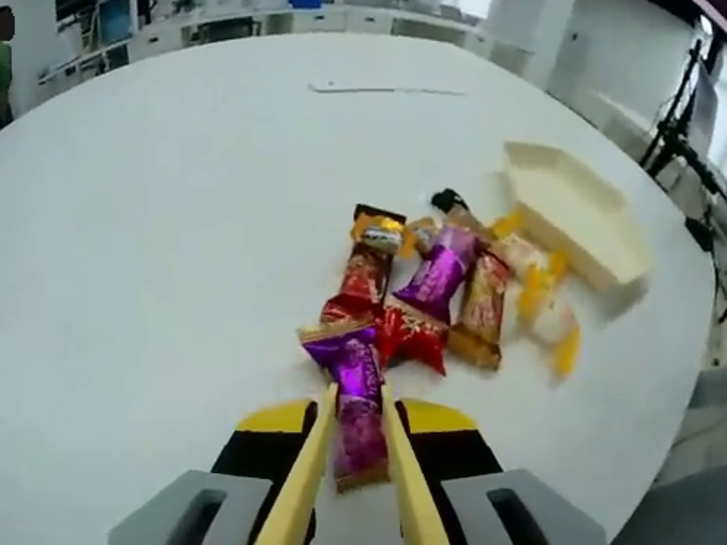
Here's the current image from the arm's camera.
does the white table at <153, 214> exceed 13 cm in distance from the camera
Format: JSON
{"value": true}
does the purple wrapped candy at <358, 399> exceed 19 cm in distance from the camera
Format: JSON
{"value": false}
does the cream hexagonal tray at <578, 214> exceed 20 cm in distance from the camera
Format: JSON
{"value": true}
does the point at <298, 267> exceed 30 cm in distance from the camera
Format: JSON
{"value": false}
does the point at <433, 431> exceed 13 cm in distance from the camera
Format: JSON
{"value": false}
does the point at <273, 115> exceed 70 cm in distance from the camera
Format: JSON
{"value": false}
